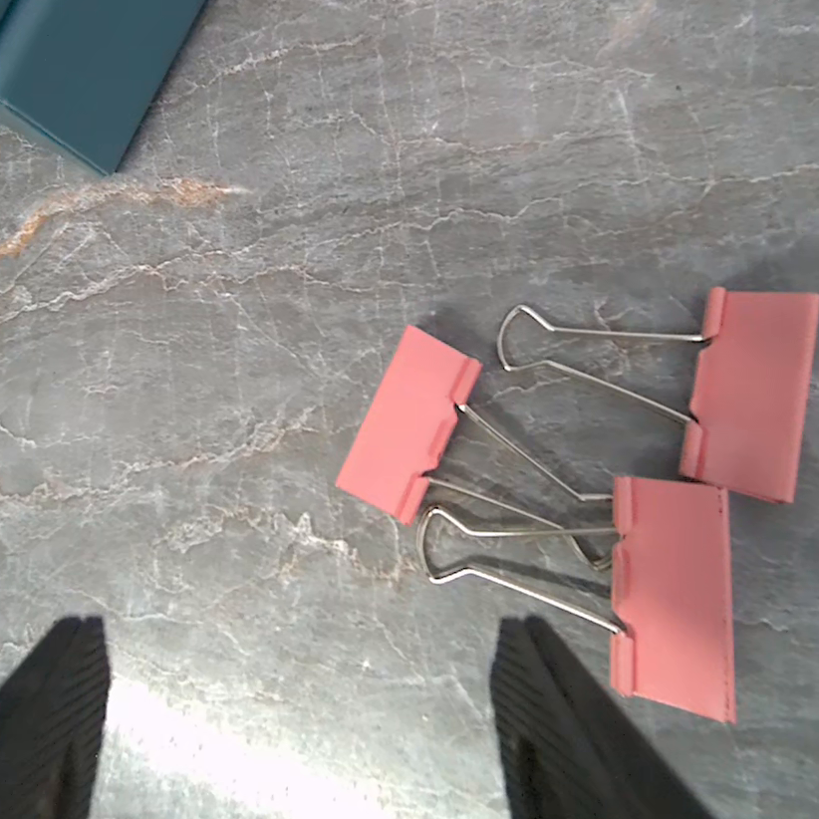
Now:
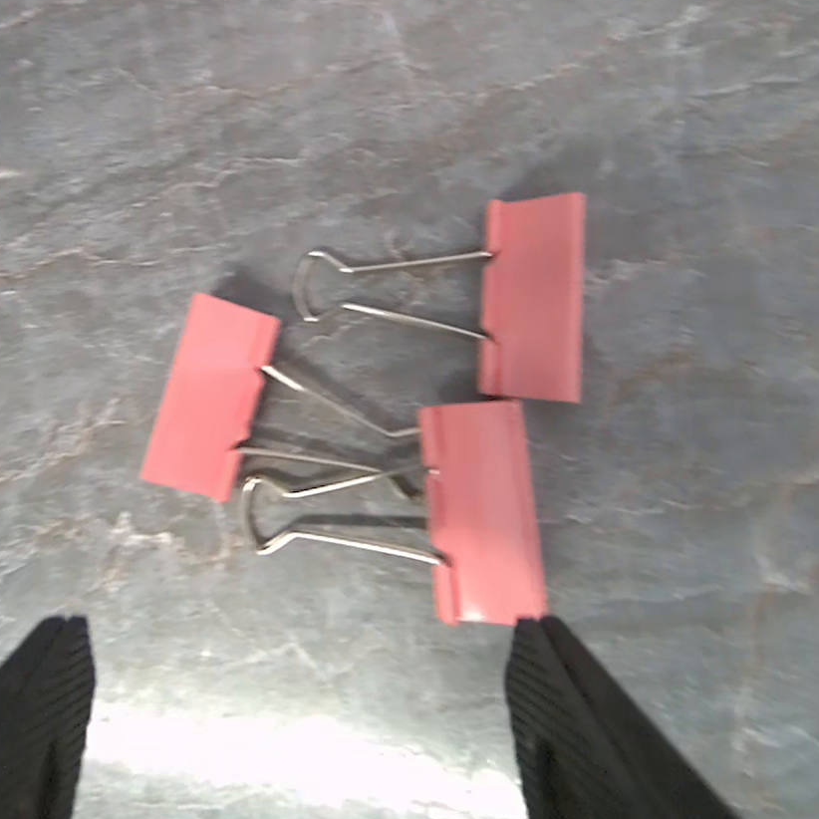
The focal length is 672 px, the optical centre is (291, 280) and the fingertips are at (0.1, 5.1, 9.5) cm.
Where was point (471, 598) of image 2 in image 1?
[649, 677]
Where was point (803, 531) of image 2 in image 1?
out of view
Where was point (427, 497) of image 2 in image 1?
[613, 566]
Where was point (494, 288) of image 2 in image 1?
[707, 373]
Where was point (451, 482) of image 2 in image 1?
[640, 557]
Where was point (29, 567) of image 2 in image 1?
[212, 543]
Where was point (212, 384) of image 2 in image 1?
[410, 412]
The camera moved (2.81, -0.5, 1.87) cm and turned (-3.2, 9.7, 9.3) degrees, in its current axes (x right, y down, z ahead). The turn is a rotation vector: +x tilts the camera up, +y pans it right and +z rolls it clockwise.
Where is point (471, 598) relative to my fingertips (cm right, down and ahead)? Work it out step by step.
In image 1: (649, 677)
Lens distortion: small
Without the rotation = (649, 677) rotated by (3.2, -9.7, -9.3) degrees = (556, 553)
Disparity in x = 556 − 471 = 85 px
Pixels from centre = 556 − 291 = 265 px
Depth = (focal length × move right − pixels from centre × move ahead) / disparity = (672 × 2.81 − 265 × 1.87) / 85 = (1888.32 − 495.55) / 85 = 1392.77 / 85 = 16.4 cm
Right of the camera ≈ 4.4 cm
Down from the camera ≈ 7.2 cm
From the fingertips = (right, down, depth) − fingertips = (4.4, 7.2, 16.4) − (0.1, 5.1, 9.5) = (4.3, 2.1, 6.9) cm
Is that point where the fingertips would close? no
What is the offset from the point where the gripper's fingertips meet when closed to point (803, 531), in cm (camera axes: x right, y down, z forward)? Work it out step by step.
In image 1: out of view, so can't triangulate
Depth by eye ≈ 17.1 cm
Right of the camera ≈ 13.0 cm
Down from the camera ≈ 6.0 cm
From the fingertips = (right, down, depth) − fingertips = (13.0, 6.0, 17.1) − (0.1, 5.1, 9.5) = (12.9, 0.9, 7.6) cm
Is that point where the fingertips would close? no
